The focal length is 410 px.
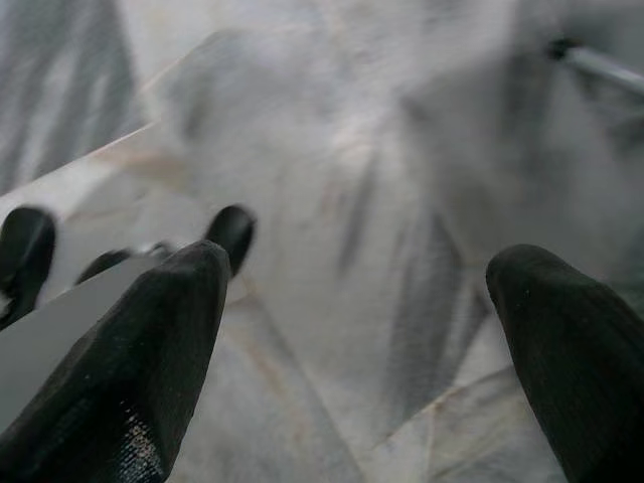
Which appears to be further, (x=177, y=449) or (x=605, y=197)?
(x=605, y=197)

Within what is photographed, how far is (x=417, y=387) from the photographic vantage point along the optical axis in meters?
0.657

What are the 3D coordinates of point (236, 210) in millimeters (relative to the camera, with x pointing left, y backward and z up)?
(128, -612, 39)

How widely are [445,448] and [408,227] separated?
1.212 ft

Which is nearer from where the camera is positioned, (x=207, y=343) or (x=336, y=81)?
(x=207, y=343)

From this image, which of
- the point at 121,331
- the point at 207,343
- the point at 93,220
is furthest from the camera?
the point at 93,220

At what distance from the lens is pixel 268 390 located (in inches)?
24.68

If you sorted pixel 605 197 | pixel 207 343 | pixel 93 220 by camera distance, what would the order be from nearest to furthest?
pixel 207 343 < pixel 93 220 < pixel 605 197

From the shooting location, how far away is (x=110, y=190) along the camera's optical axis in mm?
595

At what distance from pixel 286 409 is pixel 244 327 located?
144 millimetres

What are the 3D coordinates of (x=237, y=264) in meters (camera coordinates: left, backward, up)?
(0.127, -0.613, -0.041)

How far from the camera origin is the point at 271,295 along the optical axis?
0.625m

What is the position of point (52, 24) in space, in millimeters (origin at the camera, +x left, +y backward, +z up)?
(386, -580, 304)

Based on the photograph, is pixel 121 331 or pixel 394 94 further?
pixel 394 94

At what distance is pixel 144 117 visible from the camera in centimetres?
59.7

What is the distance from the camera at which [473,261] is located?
0.671 m

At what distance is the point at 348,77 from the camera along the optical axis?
24.81 inches

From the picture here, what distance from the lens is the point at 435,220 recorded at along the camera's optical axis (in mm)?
658

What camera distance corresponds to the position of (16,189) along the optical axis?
1.911 feet

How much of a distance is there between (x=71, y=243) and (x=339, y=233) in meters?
0.395

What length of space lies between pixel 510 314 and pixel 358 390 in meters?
0.601

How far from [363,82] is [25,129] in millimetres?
501

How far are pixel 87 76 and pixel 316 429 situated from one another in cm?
63.1
